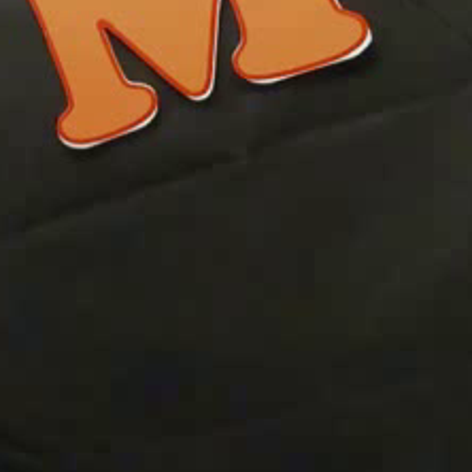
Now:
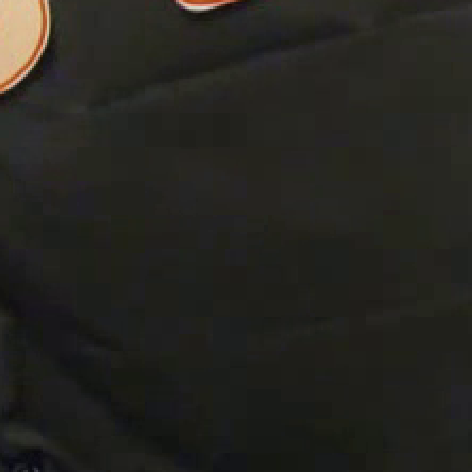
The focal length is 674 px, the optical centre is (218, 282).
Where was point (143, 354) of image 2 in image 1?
[65, 457]
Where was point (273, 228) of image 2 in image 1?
[169, 344]
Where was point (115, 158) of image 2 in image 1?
[20, 283]
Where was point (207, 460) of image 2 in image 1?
out of view
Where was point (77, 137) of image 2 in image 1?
out of view
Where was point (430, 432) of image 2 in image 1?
out of view
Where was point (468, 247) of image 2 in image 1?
[358, 352]
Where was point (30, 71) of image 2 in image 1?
out of view
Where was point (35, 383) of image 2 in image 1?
out of view
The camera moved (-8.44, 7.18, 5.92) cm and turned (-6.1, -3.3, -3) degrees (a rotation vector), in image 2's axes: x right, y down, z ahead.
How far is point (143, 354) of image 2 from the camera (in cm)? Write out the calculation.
In image 1: (65, 457)
Lens distortion: too large to triangulate
Depth ≈ 101.4 cm
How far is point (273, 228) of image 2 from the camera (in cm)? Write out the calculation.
In image 1: (169, 344)
Lens distortion: too large to triangulate
Depth ≈ 84.2 cm
